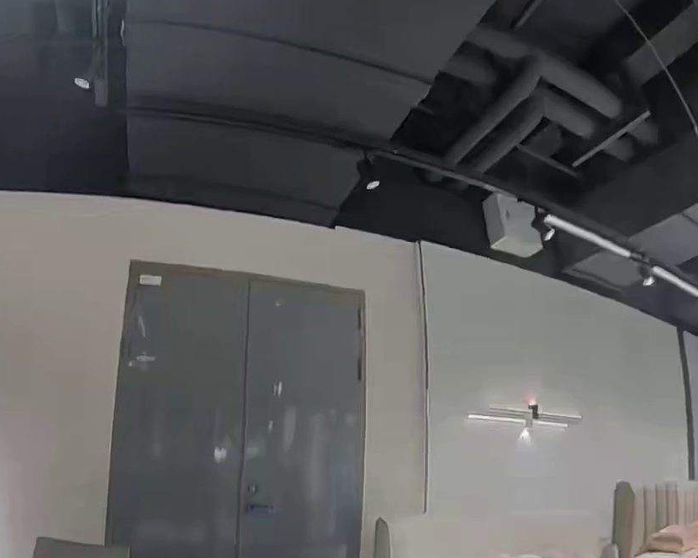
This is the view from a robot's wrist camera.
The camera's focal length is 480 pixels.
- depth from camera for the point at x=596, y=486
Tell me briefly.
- Around 338 centimeters.
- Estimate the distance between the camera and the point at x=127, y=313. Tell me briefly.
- About 244 centimeters from the camera.
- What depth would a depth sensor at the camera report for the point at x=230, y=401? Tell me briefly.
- 248 centimeters.
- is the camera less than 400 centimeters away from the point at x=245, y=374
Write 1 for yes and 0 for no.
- 1
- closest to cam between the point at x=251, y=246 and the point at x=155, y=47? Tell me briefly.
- I'd say the point at x=155, y=47.
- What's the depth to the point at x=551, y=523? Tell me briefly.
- About 286 centimeters from the camera.
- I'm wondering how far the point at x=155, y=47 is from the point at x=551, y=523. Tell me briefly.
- It comes to 354 centimeters.
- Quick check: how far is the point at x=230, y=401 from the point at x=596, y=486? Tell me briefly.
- Roughly 299 centimeters in a straight line.
